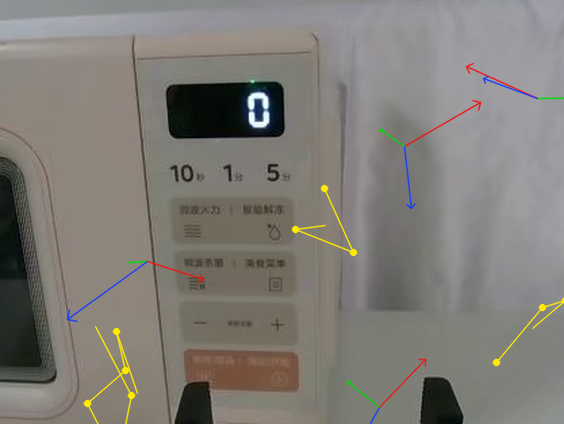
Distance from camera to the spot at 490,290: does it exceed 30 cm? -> yes
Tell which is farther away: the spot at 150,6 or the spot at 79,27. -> the spot at 150,6
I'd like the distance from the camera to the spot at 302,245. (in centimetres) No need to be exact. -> 25 cm
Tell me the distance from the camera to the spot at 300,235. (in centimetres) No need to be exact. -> 25 cm
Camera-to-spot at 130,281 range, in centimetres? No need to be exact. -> 26 cm
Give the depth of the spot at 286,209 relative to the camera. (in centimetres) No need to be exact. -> 25 cm
